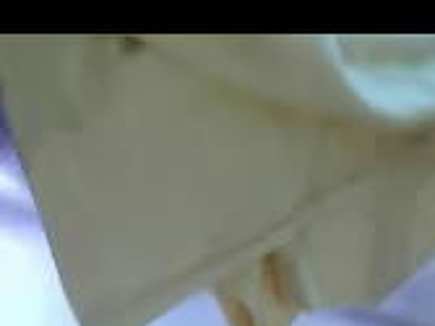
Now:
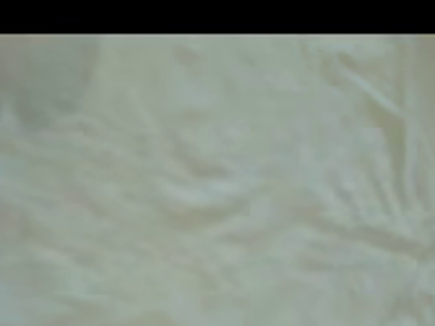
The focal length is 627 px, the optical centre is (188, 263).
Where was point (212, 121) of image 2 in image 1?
out of view
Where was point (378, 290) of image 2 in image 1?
[252, 161]
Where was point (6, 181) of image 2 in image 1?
out of view
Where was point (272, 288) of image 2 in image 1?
[87, 177]
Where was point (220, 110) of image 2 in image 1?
out of view
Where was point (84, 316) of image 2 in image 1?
out of view
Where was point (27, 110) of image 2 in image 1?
out of view
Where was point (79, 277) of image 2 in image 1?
out of view
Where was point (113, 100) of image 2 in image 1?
out of view
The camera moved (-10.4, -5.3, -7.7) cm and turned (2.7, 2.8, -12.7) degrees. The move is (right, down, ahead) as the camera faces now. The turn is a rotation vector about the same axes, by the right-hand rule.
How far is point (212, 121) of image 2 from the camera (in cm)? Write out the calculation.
Same point in image 1: out of view, so can't triangulate
Estimated depth ~ 33.8 cm
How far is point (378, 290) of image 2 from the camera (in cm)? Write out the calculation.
Same point in image 1: (252, 161)
Lens distortion: small
Without the rotation = (252, 161) rotated by (-2.7, -2.8, 12.7) degrees = (238, 204)
Shift in x = 238 - 378 = -140 px
Pixels from centre = 238 - 188 = 50 px
Depth = (focal length * move right - pixels from centre * move ahead) / shift = (627 * (-10.4) - 50 * (-7.7)) / (-140) = (-6520.8 - (-385)) / (-140) = -6135.8 / (-140) = 43.8 cm
